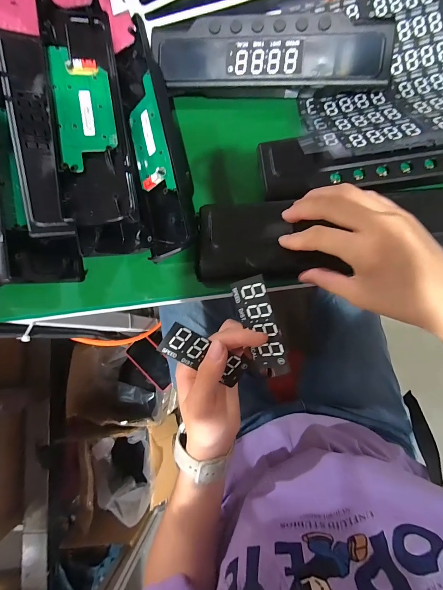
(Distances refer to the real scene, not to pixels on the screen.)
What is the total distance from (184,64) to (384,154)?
0.732 feet

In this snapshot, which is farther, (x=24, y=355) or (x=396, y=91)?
(x=24, y=355)

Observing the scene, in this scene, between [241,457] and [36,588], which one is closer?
[241,457]

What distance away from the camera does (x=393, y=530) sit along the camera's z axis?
207mm

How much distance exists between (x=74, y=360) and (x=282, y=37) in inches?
34.86

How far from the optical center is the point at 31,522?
0.876 meters

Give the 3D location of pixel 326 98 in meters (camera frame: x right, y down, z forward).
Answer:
(0.116, -0.218, 0.308)

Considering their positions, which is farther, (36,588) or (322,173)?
(36,588)

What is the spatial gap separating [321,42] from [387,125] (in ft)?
0.346

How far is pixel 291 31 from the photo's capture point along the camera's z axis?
277 millimetres

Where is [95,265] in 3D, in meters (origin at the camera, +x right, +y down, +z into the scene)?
(-0.140, -0.033, 0.309)

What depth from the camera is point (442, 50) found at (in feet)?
0.982

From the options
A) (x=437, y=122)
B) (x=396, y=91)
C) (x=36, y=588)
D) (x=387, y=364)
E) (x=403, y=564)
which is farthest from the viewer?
(x=36, y=588)

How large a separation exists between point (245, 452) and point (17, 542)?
99.0 centimetres

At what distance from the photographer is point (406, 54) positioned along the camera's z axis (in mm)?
303

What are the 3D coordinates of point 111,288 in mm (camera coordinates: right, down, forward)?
(-120, -7, 304)

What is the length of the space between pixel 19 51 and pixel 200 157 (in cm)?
21.7

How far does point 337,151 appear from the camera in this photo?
26.5cm

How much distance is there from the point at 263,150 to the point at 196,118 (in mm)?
100

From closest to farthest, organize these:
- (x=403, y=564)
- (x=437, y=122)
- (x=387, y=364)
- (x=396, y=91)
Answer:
(x=403, y=564), (x=437, y=122), (x=396, y=91), (x=387, y=364)

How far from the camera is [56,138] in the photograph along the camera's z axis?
0.268 m

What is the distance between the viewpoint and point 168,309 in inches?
19.51

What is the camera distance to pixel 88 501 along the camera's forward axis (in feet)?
2.708
